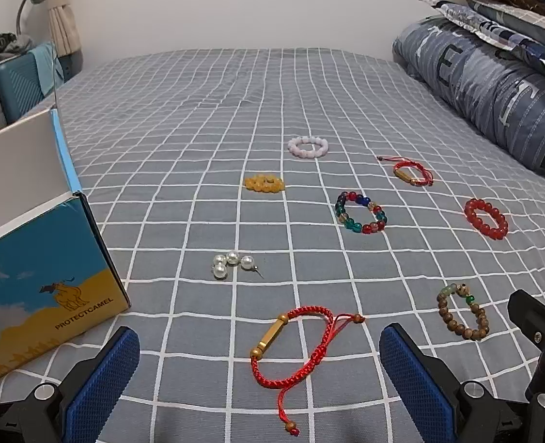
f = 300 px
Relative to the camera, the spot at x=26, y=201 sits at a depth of 29.0cm.
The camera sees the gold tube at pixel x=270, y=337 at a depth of 18.8cm.
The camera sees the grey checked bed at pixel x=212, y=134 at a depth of 49.9cm.
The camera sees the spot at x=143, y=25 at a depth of 99.6cm.
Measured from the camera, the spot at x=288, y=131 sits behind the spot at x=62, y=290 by 36.3cm.
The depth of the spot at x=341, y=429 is 14.1cm.
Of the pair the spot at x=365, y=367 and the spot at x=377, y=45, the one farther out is the spot at x=377, y=45.
